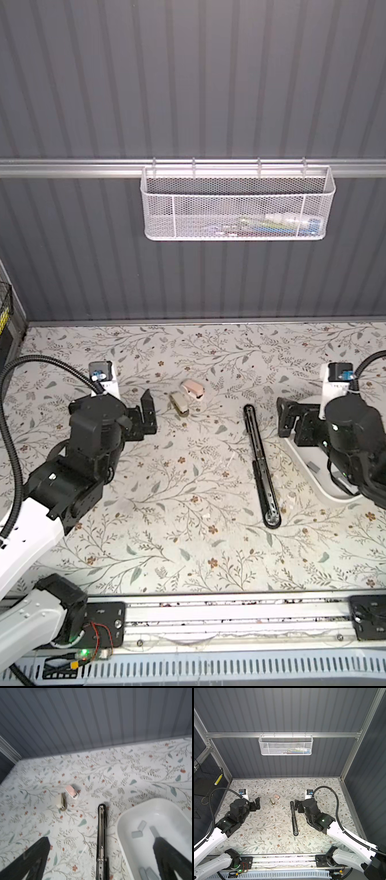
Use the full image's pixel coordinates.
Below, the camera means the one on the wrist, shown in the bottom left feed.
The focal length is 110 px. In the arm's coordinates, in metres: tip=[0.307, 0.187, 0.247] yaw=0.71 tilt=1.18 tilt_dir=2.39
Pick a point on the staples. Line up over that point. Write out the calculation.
Staples: at (137, 834)
Spot straight below the gripper: (124, 865)
Offset right in the picture ≈ 0.046 m
Offset up in the picture ≈ 0.063 m
Picture right, in the arm's axes = (cos(yaw), sin(yaw)) = (cos(0.71), sin(0.71)) = (0.758, 0.652)
Picture up, in the arm's axes = (-sin(yaw), cos(yaw)) = (-0.652, 0.758)
Move = offset right × picture right + offset up × picture up = 0.046 × (0.758, 0.652) + 0.063 × (-0.652, 0.758) = (-0.006, 0.078) m
Target = tip + move = (0.307, 0.187) + (-0.006, 0.078) = (0.301, 0.265) m
Length of the move = √((-0.006)² + 0.078²) = 0.078 m
Lined up to begin with (within 0.02 m)? 0.078 ≥ 0.02, so no
